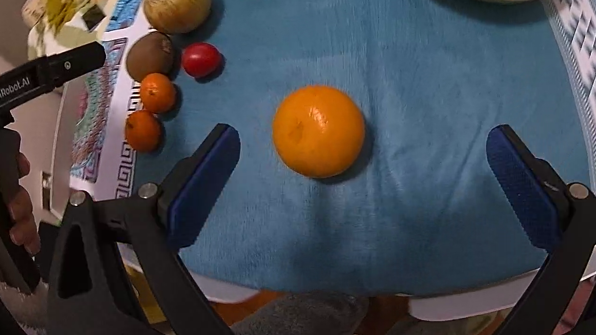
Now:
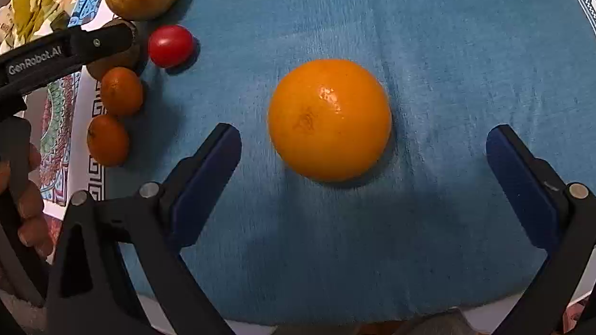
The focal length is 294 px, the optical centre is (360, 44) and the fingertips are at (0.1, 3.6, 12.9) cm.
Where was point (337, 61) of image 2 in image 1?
[327, 88]
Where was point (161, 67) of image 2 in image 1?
[192, 76]
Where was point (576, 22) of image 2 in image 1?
[551, 62]
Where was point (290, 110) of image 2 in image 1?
[287, 122]
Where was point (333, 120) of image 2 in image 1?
[317, 133]
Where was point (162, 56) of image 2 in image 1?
[193, 67]
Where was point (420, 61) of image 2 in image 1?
[398, 90]
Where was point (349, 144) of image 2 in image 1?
[328, 151]
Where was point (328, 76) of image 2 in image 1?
[318, 99]
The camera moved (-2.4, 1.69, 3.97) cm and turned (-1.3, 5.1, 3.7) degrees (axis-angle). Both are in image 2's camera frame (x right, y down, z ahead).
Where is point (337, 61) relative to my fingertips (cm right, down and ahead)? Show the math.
Match in image 1: (327, 88)
Lens distortion: small
Corrected for the turn = (327, 88) rotated by (1.3, -5.1, -3.7) degrees = (303, 85)
Shift in x = 303 - 337 = -34 px
Pixels from centre = 303 - 360 = -57 px
Depth = (focal length × move right - pixels from centre × move ahead) / shift = (294 × (-2.4) - (-57) × 3.97) / (-34) = (-705.6 - (-226.29)) / (-34) = -479.31 / (-34) = 14.1 cm
Right of the camera = (x - centre x) × depth / focal length = (337 - 360) × 14.1 / 294 = -1.1 cm
Down from the camera = (y - centre y) × depth / focal length = (61 - 44) × 14.1 / 294 = 0.8 cm
From the fingertips = (right, down, depth) - fingertips = (-1.1, 0.8, 14.1) - (0.1, 3.6, 12.9) = (-1.2, -2.8, 1.2) cm
Between the fingers? no
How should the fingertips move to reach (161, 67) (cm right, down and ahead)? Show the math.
Match in image 1: (192, 76)
Lens distortion: too large to triangulate
Depth ≈ 17.1 cm
Right of the camera ≈ -14.0 cm
Down from the camera ≈ 1.6 cm
From the fingertips = (right, down, depth) - fingertips = (-14.0, 1.6, 17.1) - (0.1, 3.6, 12.9) = (-14.1, -2.0, 4.2) cm
Between the fingers? no
